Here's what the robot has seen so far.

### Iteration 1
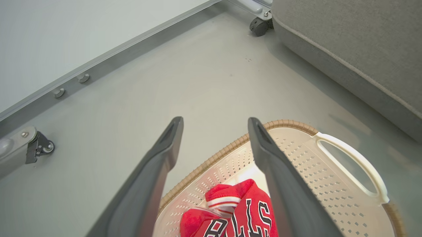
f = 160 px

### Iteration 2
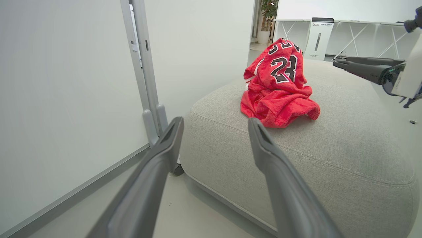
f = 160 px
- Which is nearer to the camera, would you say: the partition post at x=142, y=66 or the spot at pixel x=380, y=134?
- The spot at pixel x=380, y=134.
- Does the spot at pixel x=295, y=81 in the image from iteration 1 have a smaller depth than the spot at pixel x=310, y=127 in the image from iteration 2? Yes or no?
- No.
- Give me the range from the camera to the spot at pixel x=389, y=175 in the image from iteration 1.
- 31.6 cm.
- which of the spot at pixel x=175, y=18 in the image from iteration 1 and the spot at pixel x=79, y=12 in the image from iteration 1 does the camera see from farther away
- The spot at pixel x=175, y=18 in the image from iteration 1.
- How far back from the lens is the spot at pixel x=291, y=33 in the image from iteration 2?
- 297.4 cm.
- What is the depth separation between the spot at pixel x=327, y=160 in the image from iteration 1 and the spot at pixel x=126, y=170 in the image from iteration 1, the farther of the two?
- 13.2 cm.
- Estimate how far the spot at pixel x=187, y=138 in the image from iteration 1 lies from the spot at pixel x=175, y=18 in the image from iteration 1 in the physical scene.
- 38.7 cm.
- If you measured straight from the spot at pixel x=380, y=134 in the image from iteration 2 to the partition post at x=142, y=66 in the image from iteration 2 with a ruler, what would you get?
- 68.4 cm.
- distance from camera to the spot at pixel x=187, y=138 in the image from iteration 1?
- 39.1 cm.
